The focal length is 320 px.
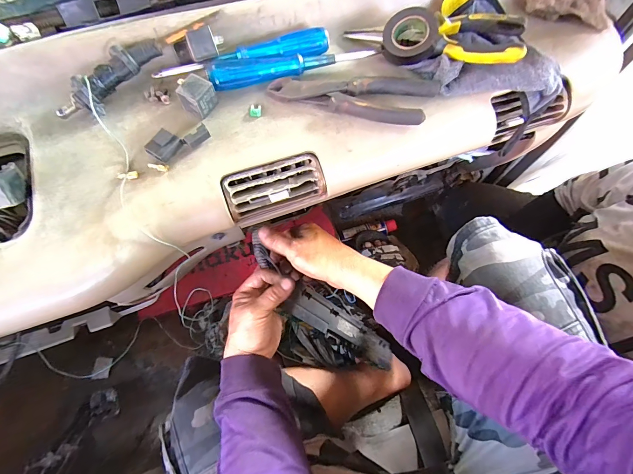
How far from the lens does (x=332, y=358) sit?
31.21 inches

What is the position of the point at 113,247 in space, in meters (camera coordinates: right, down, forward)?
(-0.190, 0.010, 0.298)

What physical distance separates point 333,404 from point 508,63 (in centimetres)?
52.4

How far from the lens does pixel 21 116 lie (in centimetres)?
34.3

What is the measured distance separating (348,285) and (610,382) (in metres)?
0.24

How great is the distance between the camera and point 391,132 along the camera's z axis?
0.35m

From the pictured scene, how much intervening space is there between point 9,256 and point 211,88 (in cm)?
24.6

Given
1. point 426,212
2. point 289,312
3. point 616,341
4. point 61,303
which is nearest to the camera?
point 61,303

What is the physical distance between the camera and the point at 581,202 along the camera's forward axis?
648 mm

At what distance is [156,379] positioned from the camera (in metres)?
0.77

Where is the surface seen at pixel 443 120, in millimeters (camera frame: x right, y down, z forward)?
(146, -133, 366)

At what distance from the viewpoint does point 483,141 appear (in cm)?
38.3

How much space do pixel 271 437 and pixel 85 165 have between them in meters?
0.34

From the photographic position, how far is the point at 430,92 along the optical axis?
0.36 m

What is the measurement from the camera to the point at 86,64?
34.8 centimetres

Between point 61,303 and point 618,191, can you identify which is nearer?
point 61,303

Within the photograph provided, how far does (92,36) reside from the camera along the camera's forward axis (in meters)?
0.34

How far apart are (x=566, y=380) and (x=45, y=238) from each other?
0.47 meters

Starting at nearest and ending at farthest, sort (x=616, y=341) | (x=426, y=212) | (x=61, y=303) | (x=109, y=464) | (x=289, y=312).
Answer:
1. (x=61, y=303)
2. (x=289, y=312)
3. (x=616, y=341)
4. (x=109, y=464)
5. (x=426, y=212)

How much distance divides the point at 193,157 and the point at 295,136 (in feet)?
0.36

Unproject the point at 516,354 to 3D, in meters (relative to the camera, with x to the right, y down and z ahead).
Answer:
(0.176, 0.103, 0.280)

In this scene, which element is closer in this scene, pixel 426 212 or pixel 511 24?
pixel 511 24
